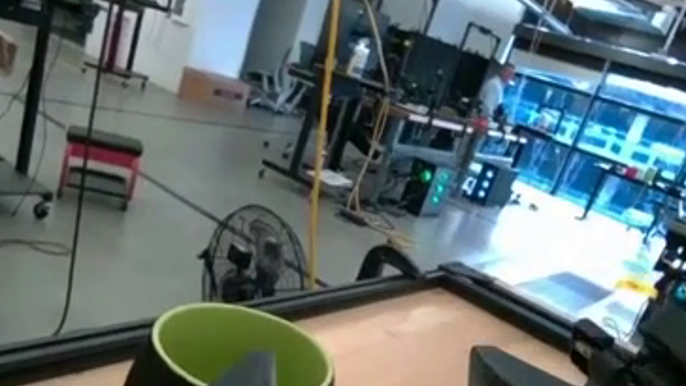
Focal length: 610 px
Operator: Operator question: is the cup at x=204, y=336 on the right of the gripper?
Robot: no
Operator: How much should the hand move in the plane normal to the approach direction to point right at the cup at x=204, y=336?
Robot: 2.5 inches left; 3.3 inches down
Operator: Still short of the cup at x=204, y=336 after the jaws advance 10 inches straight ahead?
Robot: no
